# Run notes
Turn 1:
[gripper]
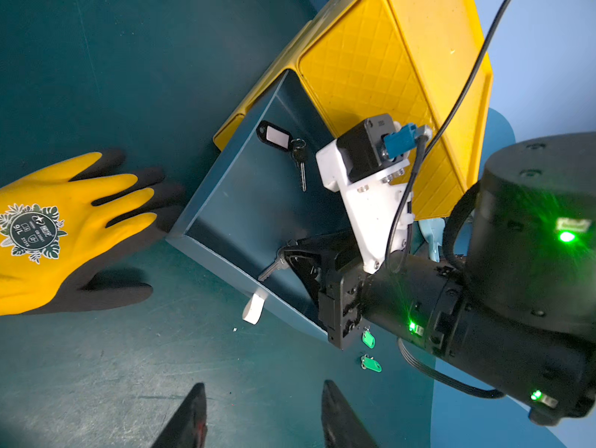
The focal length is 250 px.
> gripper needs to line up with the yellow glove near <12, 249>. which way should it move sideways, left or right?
left
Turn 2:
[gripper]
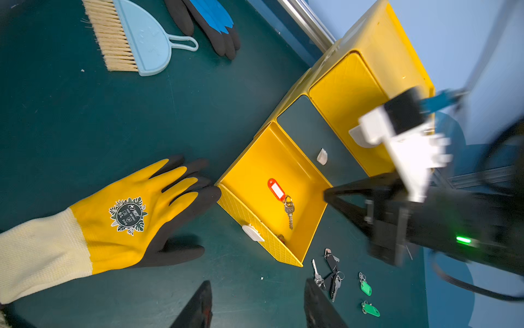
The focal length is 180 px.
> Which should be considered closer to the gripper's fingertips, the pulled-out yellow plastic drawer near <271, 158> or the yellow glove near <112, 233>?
the yellow glove
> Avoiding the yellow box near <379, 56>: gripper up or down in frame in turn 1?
down
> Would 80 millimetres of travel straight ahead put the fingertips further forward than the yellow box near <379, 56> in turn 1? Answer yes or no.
no
